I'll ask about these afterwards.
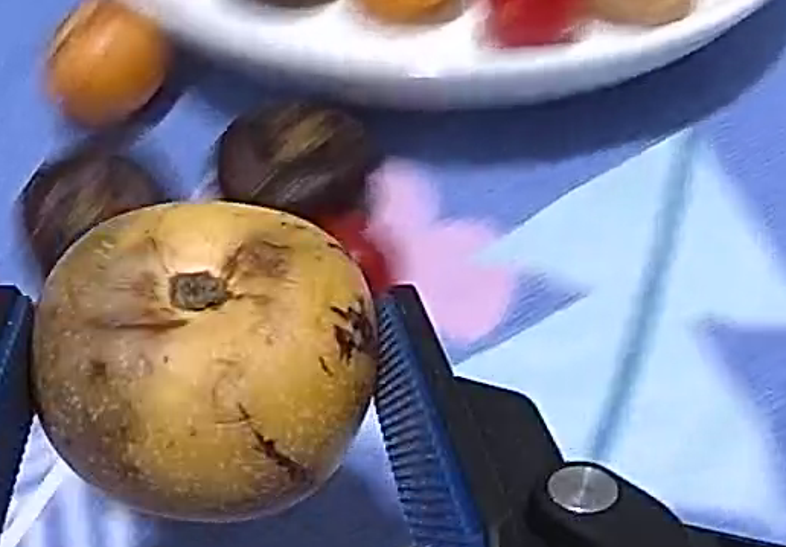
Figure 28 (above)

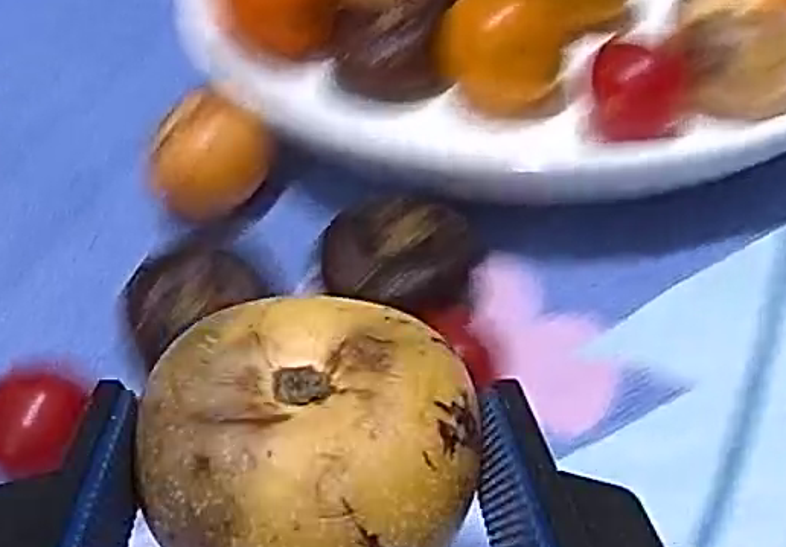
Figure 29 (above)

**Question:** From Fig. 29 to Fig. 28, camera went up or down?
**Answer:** Down

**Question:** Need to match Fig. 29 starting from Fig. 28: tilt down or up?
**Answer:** Up

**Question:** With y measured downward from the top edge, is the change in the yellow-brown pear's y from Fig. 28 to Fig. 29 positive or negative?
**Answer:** Positive

